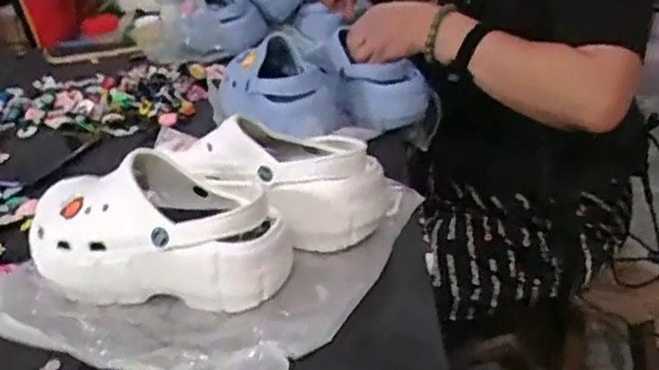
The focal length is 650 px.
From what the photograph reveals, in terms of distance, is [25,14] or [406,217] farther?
[25,14]

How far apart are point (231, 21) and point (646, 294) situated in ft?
2.97

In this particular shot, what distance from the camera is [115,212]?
0.54 m

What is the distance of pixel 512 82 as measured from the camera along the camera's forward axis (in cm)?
76.3

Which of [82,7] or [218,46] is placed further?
[82,7]

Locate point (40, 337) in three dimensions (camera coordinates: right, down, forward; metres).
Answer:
(-0.222, 0.117, 0.498)

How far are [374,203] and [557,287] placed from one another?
1.636 ft

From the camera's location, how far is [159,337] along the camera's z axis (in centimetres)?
50.6

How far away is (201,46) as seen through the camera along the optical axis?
1.32 meters

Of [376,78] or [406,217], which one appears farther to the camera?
[376,78]

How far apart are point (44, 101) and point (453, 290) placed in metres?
0.77

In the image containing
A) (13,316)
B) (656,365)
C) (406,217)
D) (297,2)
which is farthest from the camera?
(656,365)

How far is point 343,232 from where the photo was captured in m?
0.59

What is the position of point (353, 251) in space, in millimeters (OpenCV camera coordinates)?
(22, 61, 592)

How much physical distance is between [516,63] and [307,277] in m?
0.38

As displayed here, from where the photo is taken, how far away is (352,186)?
0.59 metres

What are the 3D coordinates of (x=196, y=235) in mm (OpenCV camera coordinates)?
(-106, 41, 518)

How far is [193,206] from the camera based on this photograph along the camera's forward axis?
0.60 metres

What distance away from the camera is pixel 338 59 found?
2.966ft

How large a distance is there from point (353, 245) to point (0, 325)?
30.4cm

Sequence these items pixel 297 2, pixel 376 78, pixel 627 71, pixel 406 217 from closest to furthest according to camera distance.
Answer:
1. pixel 406 217
2. pixel 627 71
3. pixel 376 78
4. pixel 297 2

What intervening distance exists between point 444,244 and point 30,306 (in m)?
0.62

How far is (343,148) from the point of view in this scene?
0.64 m
